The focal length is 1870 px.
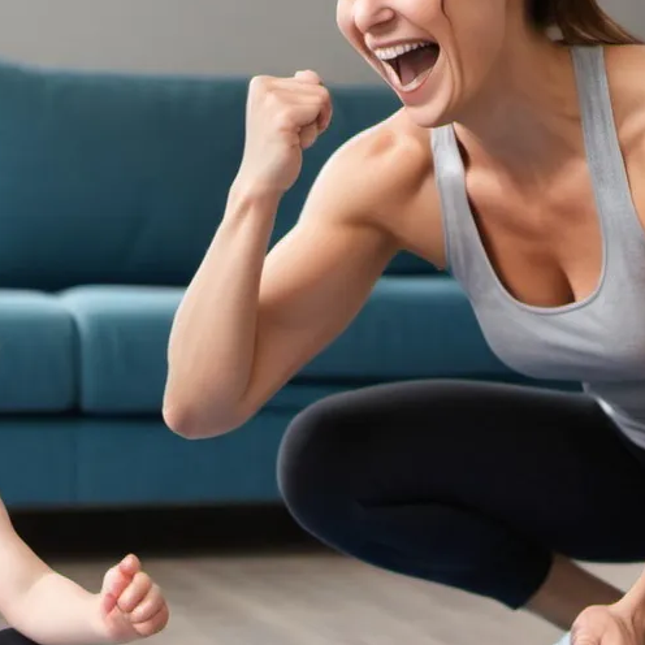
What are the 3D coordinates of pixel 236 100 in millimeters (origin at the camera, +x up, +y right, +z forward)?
(453, -177, 3835)

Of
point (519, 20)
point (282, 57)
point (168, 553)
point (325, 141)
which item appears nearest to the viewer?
point (519, 20)

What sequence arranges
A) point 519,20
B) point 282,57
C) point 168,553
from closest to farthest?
point 519,20 < point 168,553 < point 282,57

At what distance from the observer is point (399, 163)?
5.84ft

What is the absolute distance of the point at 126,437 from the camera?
308 cm

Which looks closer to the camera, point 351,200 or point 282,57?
point 351,200

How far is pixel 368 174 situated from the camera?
5.84 feet

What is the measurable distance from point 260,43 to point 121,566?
129 inches

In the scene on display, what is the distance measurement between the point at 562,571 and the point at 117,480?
1.26m

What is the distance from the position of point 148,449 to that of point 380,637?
727 millimetres

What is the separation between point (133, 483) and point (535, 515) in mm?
1288

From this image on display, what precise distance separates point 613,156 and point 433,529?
1.51 ft

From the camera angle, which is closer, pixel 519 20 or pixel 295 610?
pixel 519 20

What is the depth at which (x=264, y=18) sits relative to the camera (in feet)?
14.9

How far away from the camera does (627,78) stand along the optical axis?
5.48 feet

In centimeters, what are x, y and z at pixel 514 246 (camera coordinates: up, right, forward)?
(7, 18, 175)

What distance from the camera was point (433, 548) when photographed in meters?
1.91

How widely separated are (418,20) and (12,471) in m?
1.65

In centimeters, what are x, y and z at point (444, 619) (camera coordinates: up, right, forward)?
(-42, 17, 263)

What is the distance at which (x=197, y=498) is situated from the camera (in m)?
3.11

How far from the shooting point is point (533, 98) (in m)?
1.66

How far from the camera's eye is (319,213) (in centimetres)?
180

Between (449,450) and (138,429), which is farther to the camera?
(138,429)
